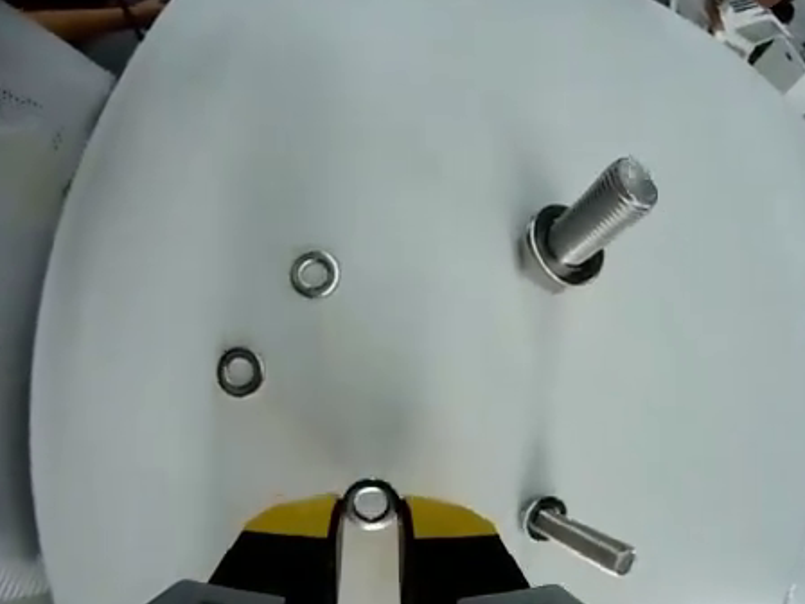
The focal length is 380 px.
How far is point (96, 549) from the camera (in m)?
0.124
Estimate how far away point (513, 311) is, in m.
0.144
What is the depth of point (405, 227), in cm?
15.1
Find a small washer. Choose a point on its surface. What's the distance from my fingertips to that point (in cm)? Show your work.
Where the fingertips would meet: at (366, 506), depth ≈ 12.5 cm
Small washer: at (318, 288), depth ≈ 14.6 cm
Ahead = object depth - fingertip depth = 14.6 - 12.5 = 2.1 cm
Right of the fingertips ≈ -1.8 cm
Down from the fingertips ≈ -7.9 cm
Distance = √(ahead² + right² + down²) = √(2.1² + (-1.8)² + (-7.9)²) = 8.4 cm
